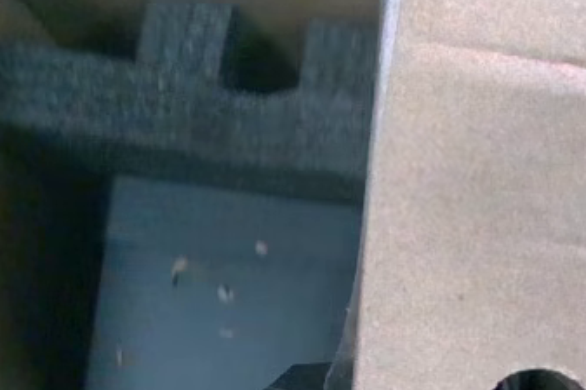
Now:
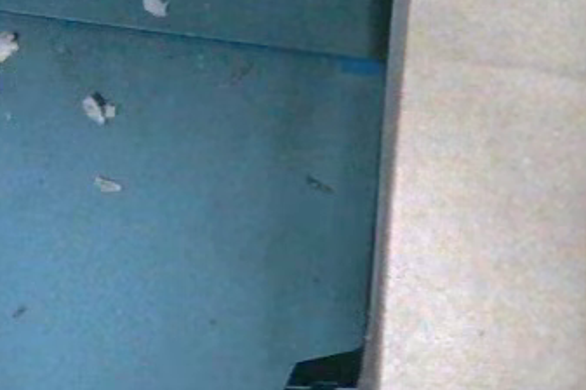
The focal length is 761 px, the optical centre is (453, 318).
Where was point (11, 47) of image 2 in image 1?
[185, 262]
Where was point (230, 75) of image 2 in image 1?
[293, 277]
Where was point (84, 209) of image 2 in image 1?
[213, 344]
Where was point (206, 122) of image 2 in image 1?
[279, 301]
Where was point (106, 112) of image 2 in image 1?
[229, 295]
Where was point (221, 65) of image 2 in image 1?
[289, 272]
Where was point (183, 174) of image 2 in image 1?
[265, 327]
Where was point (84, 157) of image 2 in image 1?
[216, 318]
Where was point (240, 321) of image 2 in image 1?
out of view
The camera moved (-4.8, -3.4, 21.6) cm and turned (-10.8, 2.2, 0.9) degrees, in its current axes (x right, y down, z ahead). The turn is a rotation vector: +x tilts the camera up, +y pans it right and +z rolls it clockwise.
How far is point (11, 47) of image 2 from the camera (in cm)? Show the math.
Same point in image 1: (185, 262)
Lens distortion: small
Corrected for the turn = (185, 262) rotated by (10.8, -2.2, -0.9) degrees = (140, 117)
Disparity in x = 140 - 11 = 129 px
Pixels from centre = 140 - 453 = -313 px
Depth = (focal length * move right - pixels from centre * move ahead) / disparity = (761 * (-4.8) - (-313) * 21.6) / 129 = (-3652.8 - (-6760.8)) / 129 = 3108 / 129 = 24.1 cm
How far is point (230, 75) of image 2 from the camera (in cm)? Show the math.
Same point in image 1: (293, 277)
Lens distortion: small
Corrected for the turn = (293, 277) rotated by (10.8, -2.2, -0.9) degrees = (255, 132)
Disparity in y = 132 - 75 = 57 px
Pixels from centre = 132 - 318 = -186 px
Depth = (focal length * move down - pixels from centre * move ahead) / disparity = (761 * (-3.4) - (-186) * 21.6) / 57 = (-2587.4 - (-4017.6)) / 57 = 1430.2 / 57 = 25.1 cm
